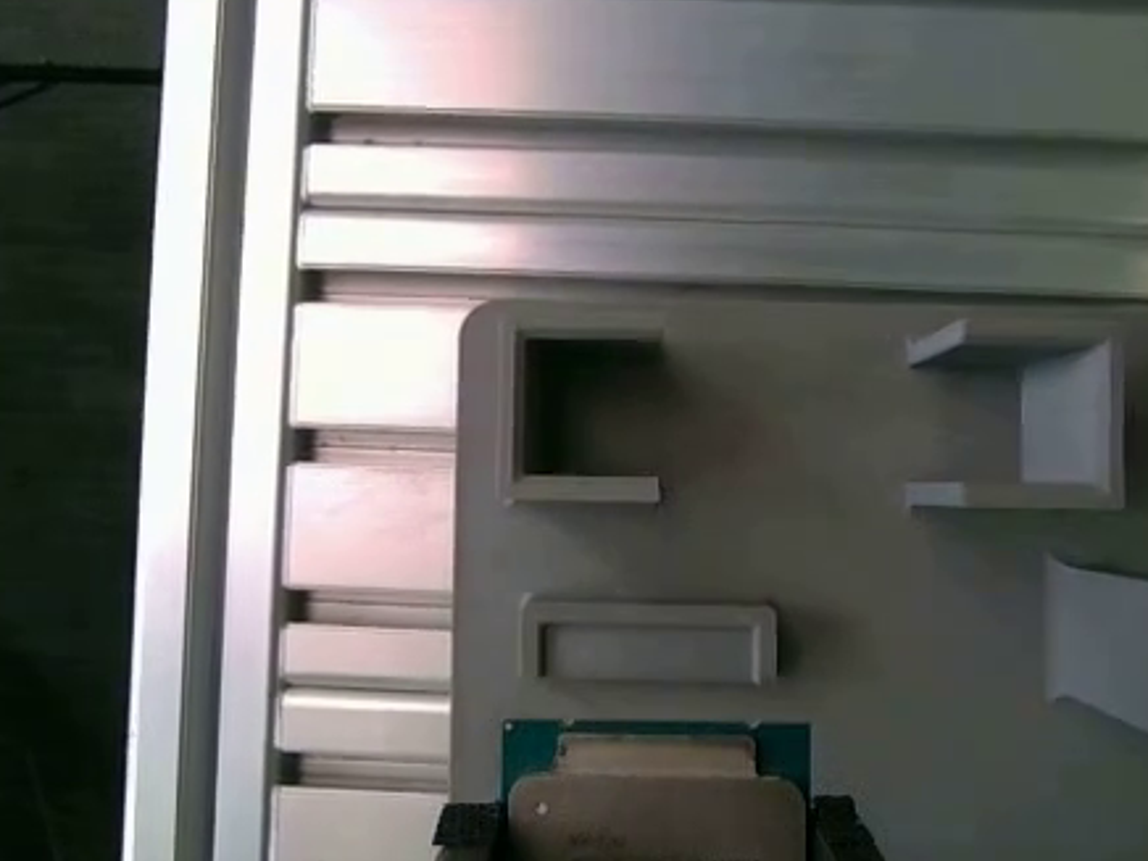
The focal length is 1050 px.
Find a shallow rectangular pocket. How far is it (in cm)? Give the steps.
Position in the image: (649, 641)
Endpoints: (522, 640), (775, 644)
Span in the image = √((775 - 522)² + (644 - 640)²) = 253 px
Real span ≈ 5.7 cm
Distance = focal length × real span / span in the image = 1050 × 5.7 / 253 = 23.7 cm
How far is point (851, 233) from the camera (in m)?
0.258
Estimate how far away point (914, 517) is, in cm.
24.9
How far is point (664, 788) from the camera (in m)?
0.149
